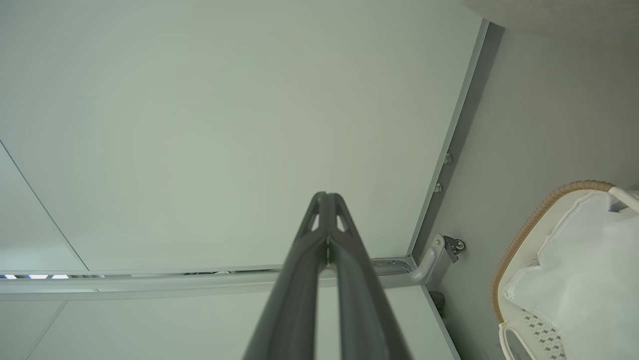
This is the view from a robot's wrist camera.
| the spot at pixel (293, 193) depth | 29.0 inches |
| depth margin the spot at pixel (405, 229) over the spot at pixel (218, 146) | 9.3 inches |
| range offset the spot at pixel (437, 231) behind the spot at pixel (478, 298) | 7.8 inches |
| point-to-point distance the spot at pixel (218, 146)–the spot at pixel (405, 229) | 26.2 inches |
| the spot at pixel (437, 231) to the spot at pixel (478, 298) dist | 9.7 inches |
| camera depth of the spot at pixel (545, 302) | 15.3 inches |
| measured depth of the spot at pixel (72, 95) | 20.4 inches |
